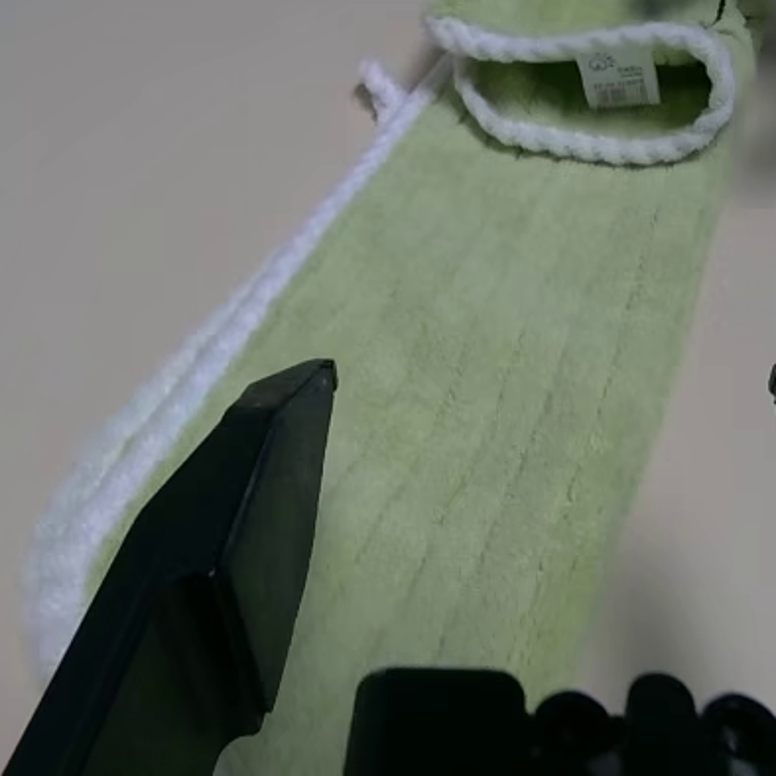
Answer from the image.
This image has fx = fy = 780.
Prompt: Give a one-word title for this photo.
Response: Textile

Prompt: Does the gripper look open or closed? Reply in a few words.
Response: Open, as far as visible

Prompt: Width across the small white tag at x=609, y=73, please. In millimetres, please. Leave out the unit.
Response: 26

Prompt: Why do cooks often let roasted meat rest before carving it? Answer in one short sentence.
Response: Resting helps the meat hold on to its juices when it is cut.

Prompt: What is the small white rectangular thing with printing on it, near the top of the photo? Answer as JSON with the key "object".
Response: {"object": "label"}

